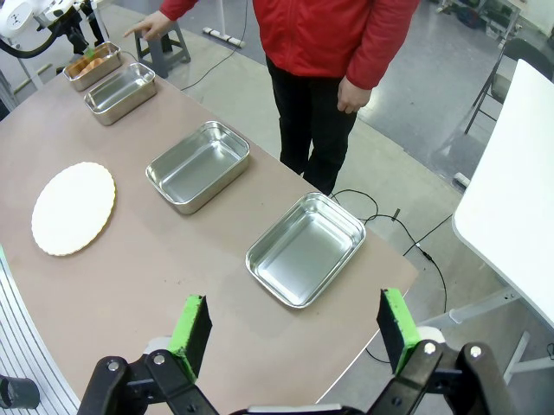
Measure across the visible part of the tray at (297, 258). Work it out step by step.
Physical size ≈ 18.6 cm
Opposite edges: (268, 289), (342, 208)
Size in pixels = sqrt((342 - 268)^2 + (289 - 208)^2) = 110 px
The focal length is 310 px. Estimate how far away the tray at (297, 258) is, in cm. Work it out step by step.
Depth = focal length * physical size / size in pixels = 310 * 18.6 / 110 = 52.4 cm
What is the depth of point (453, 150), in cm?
183.8
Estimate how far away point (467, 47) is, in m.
2.57
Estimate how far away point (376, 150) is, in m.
1.82
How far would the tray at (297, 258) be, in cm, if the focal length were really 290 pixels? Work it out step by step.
Depth = focal length * physical size / size in pixels = 290 * 18.6 / 110 = 49.0 cm
